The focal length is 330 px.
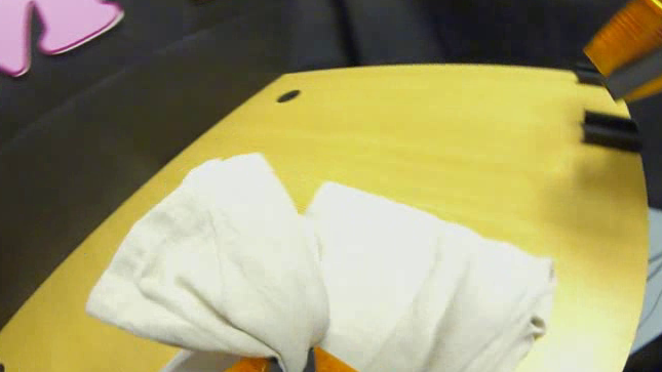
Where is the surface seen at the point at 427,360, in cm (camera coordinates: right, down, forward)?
(6.3, 12.1, 17.1)

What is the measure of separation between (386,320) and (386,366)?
34 millimetres

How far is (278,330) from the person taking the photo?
11.8 centimetres

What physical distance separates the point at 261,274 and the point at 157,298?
0.046 metres

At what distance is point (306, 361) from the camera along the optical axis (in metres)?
0.116

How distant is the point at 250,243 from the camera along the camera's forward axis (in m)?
0.135

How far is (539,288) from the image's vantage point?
0.185m

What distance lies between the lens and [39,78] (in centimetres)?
31.7

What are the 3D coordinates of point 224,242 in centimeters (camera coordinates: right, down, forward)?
(-4.5, 2.7, 13.1)

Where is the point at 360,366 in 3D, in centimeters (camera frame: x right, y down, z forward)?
(2.0, 11.9, 16.5)

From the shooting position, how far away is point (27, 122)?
1.056ft

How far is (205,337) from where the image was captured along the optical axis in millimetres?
111

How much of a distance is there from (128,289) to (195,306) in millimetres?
32

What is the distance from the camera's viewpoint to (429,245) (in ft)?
0.745

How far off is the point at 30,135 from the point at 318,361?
1.714 ft

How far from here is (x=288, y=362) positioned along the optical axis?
0.364 ft

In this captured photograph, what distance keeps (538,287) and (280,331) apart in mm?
179

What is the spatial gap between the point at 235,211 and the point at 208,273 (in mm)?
34
